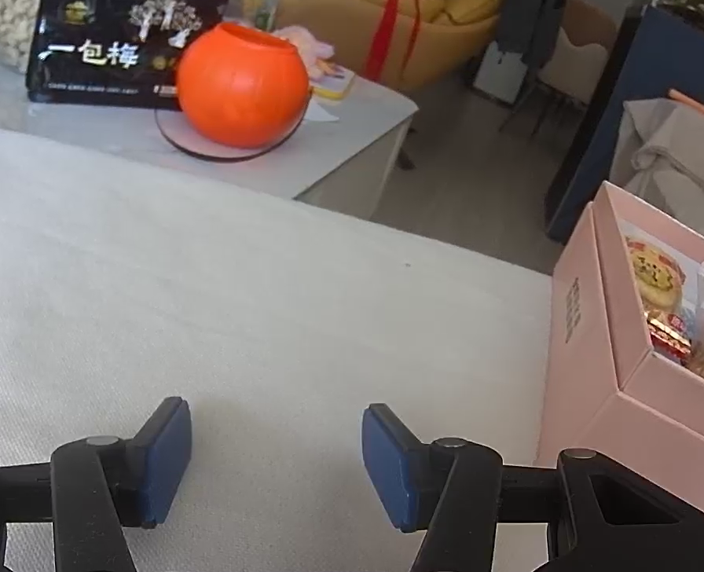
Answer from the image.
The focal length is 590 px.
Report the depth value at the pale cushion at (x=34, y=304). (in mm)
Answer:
182 millimetres
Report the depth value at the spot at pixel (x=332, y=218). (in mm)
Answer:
309 millimetres
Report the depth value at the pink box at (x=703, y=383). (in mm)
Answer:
152 millimetres
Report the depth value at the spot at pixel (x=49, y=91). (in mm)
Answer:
605 millimetres
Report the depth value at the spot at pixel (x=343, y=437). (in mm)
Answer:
186 millimetres
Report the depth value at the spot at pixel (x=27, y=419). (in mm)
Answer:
145 millimetres
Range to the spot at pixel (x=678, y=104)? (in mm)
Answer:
1568 millimetres
